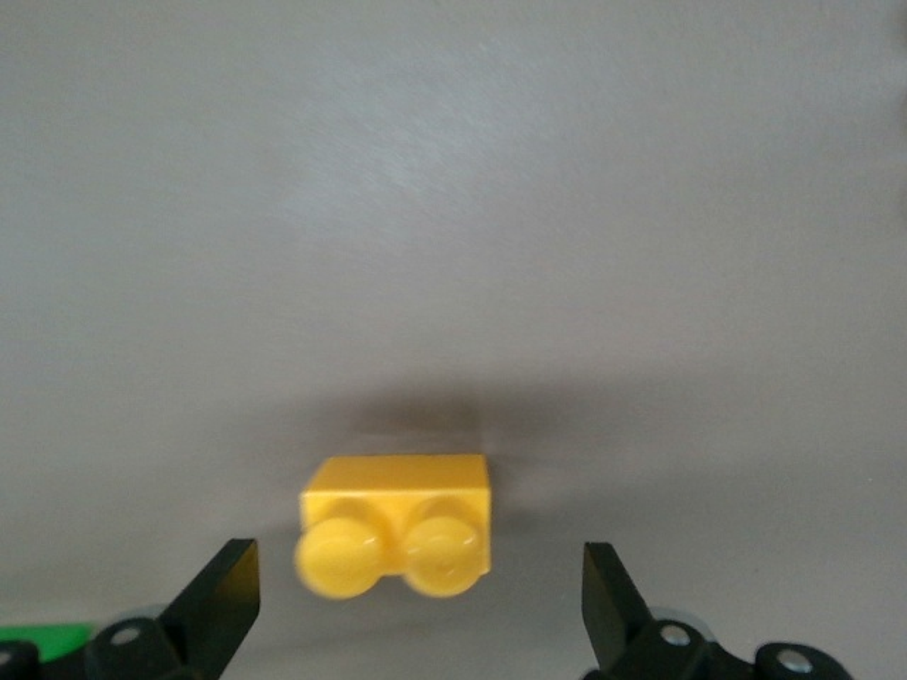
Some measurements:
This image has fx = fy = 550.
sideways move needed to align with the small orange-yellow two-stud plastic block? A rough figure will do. It comes to 15 mm to the left.
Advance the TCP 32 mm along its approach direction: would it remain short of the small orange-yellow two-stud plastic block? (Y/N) N
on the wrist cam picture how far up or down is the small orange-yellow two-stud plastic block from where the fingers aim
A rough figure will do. Target offset 3 mm up.
